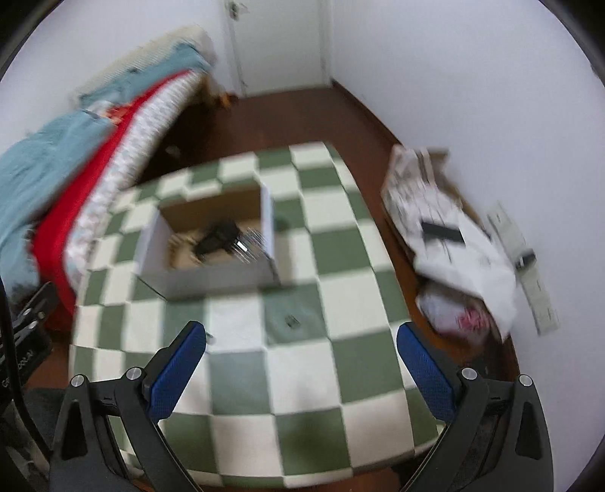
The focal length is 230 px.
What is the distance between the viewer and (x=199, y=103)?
179.1cm

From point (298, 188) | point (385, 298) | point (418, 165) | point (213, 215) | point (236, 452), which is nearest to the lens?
point (236, 452)

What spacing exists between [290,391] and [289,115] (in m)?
1.720

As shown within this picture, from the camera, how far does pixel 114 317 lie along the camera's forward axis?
0.281 meters

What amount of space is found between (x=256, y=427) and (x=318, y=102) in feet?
6.645

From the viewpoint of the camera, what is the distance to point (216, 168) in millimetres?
449

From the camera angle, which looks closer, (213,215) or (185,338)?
(185,338)

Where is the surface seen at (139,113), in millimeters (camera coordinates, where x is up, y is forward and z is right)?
(676, 740, -759)

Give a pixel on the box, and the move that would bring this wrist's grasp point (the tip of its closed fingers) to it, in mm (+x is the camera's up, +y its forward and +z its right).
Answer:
(212,278), offset (11, 135, -107)

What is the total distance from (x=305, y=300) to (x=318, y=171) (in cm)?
25.1

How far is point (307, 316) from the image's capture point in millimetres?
276

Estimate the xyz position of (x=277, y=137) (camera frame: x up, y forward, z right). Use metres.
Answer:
(0.741, 1.308, -0.143)

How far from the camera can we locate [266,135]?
4.372 ft

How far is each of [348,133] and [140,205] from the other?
1284 millimetres

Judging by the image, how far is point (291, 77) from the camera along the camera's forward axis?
1.744 meters

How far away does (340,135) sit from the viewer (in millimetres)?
1285

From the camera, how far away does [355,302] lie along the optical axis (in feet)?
0.919

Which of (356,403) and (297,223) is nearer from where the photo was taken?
(356,403)
